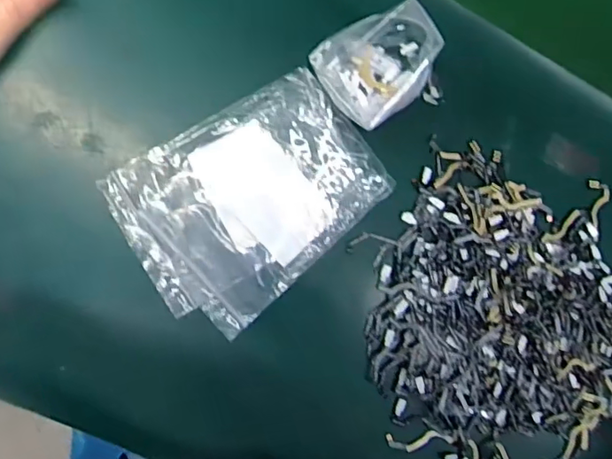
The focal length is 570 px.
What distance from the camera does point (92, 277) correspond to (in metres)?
0.351

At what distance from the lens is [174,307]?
13.96 inches

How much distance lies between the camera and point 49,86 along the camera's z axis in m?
0.344

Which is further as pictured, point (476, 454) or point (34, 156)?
point (476, 454)

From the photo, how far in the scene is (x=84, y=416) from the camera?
0.351m

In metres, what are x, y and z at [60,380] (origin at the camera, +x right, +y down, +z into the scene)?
(-0.151, 0.093, 0.346)

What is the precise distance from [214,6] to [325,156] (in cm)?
12.1

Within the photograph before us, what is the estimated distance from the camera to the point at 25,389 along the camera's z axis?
340 millimetres

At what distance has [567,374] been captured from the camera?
0.391m

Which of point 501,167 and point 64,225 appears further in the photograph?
point 501,167

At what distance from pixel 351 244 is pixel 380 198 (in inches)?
1.40

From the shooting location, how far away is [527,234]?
0.394 meters

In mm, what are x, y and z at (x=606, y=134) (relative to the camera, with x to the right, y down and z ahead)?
(204, -65, 389)

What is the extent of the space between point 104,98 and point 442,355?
0.276 meters

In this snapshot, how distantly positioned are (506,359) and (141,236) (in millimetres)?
253

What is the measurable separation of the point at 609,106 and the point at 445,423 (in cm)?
24.0

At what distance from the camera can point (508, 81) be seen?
15.07 inches

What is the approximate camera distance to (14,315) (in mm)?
339

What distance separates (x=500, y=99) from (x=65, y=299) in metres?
0.311

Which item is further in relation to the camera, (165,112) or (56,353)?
(165,112)

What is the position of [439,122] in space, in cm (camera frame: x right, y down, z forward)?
(9.1, -7.2, 38.7)
